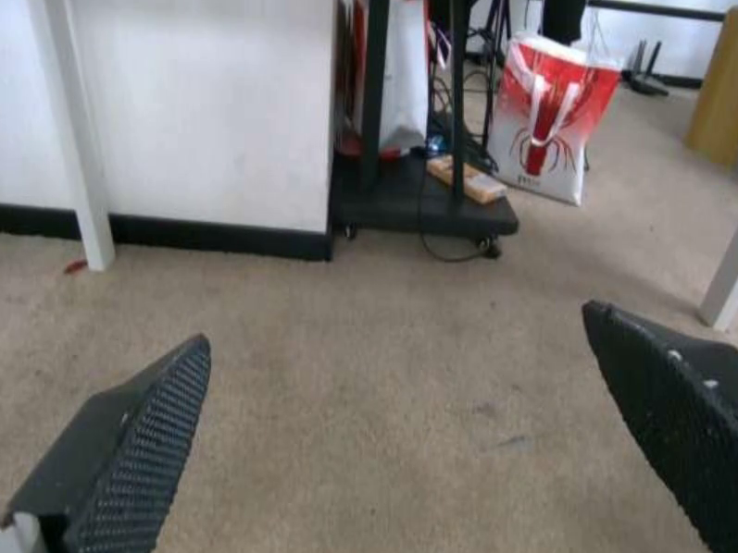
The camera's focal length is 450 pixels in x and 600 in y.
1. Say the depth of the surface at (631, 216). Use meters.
about 1.258 meters
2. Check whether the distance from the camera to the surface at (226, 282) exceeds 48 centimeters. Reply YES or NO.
YES
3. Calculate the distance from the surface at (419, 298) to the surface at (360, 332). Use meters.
about 0.150 meters
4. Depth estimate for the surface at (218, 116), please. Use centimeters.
about 80.0 centimeters
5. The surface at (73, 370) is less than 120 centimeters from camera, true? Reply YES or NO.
YES
